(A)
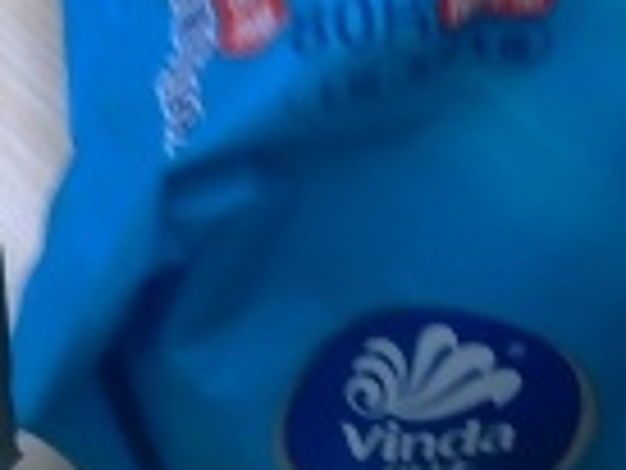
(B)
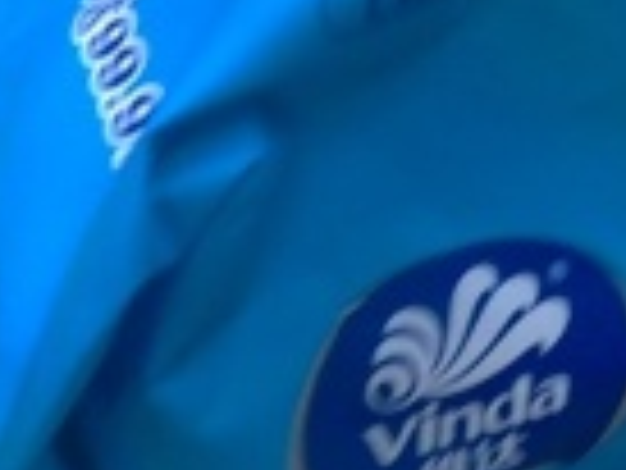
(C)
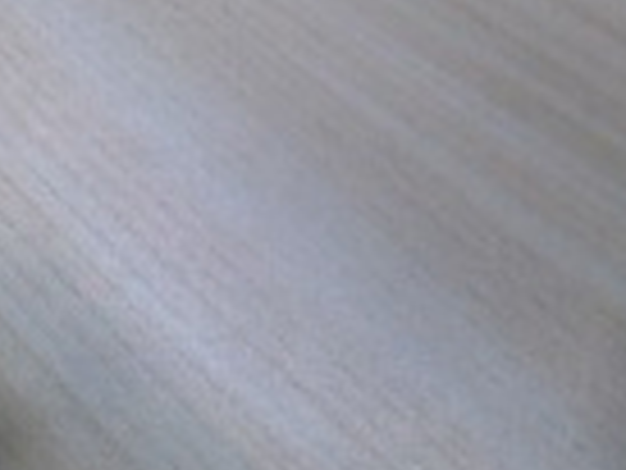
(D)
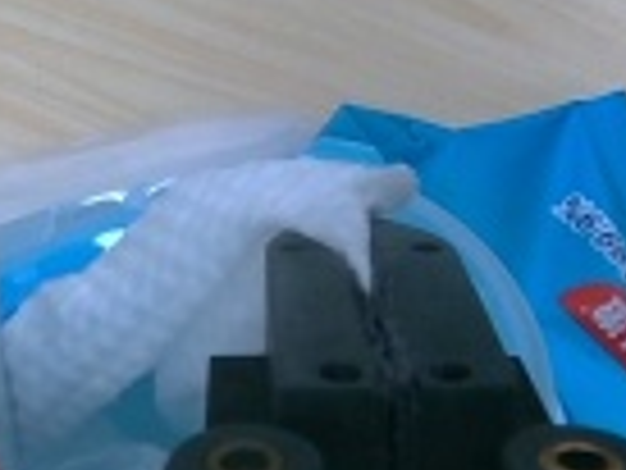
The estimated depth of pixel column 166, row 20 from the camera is 10.4 inches.
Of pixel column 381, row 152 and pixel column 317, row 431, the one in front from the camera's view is pixel column 317, row 431.
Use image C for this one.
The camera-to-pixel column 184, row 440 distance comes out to 4.1 inches.
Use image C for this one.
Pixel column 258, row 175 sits 4.7 inches from the camera.
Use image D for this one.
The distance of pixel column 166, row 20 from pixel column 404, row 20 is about 2.5 inches.
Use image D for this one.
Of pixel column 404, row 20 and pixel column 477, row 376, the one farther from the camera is pixel column 404, row 20.
